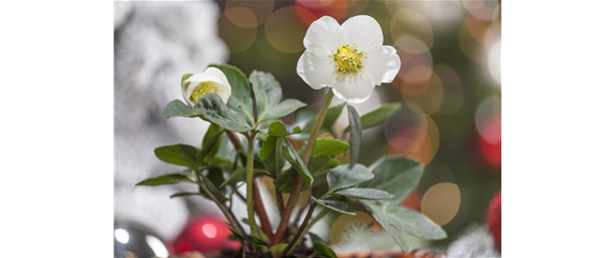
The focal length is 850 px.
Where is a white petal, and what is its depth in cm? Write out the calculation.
Position in the image: (354, 88)
Edges: (333, 91), (375, 86)
Size in the image = √((375 - 333)² + (91 - 86)²) = 42 px
Physical size ≈ 2.9 cm
Distance from the camera = focal length × physical size / size in the image = 850 × 2.9 / 42 = 58.7 cm
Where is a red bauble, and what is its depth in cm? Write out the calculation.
Position in the image: (205, 237)
Edges: (175, 240), (231, 233)
Size in the image = √((231 - 175)² + (240 - 233)²) = 56 px
Physical size ≈ 6.2 cm
Distance from the camera = focal length × physical size / size in the image = 850 × 6.2 / 56 = 94.1 cm
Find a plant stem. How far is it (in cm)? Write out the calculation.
Position in the image: (306, 163)
Edges: (275, 244), (331, 89)
Size in the image = √((331 - 275)² + (244 - 89)²) = 165 px
Physical size ≈ 12.4 cm
Distance from the camera = focal length × physical size / size in the image = 850 × 12.4 / 165 = 63.9 cm
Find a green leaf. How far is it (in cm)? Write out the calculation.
Position in the image: (403, 222)
Edges: (360, 201), (444, 238)
Size in the image = √((444 - 360)² + (238 - 201)²) = 92 px
Physical size ≈ 7.0 cm
Distance from the camera = focal length × physical size / size in the image = 850 × 7.0 / 92 = 64.7 cm
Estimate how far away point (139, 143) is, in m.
1.01
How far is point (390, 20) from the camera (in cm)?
107.5
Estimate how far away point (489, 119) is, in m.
1.12
